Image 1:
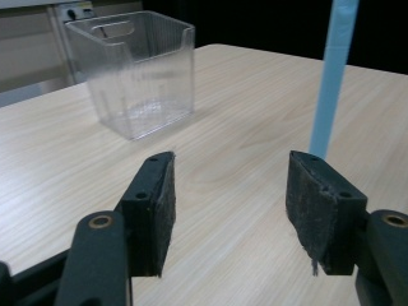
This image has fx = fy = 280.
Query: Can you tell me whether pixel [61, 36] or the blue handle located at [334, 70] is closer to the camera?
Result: The blue handle located at [334, 70]
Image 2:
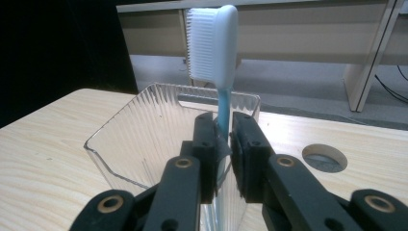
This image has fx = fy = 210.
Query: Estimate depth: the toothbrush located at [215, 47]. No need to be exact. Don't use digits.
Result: Eight centimetres
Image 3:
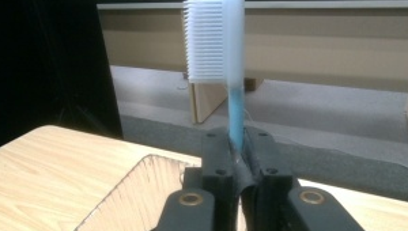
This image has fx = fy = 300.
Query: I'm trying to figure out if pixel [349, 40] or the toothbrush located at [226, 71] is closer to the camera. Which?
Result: The toothbrush located at [226, 71]
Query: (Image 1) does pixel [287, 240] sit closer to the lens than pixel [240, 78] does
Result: Yes
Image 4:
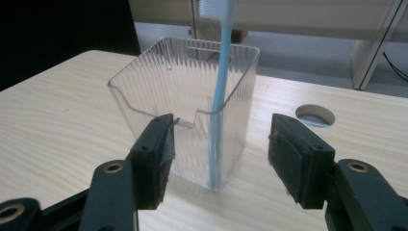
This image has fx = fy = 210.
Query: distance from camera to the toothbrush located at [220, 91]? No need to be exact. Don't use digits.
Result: Sixteen centimetres
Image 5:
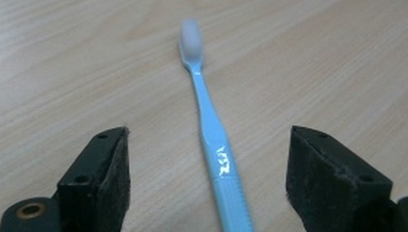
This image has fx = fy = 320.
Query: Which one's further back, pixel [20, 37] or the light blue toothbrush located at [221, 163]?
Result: Pixel [20, 37]
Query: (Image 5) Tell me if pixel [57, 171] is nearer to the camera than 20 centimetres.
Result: Yes
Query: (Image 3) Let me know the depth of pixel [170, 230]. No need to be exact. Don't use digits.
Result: Six centimetres
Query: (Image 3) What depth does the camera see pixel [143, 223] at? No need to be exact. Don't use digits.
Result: Twenty-two centimetres
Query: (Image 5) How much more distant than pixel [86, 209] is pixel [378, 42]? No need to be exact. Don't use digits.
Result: Sixteen centimetres
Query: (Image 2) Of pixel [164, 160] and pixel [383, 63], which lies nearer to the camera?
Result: Pixel [164, 160]
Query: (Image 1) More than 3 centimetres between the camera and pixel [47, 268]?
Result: Yes
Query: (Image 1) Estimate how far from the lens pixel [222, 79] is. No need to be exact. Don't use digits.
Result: Forty-seven centimetres
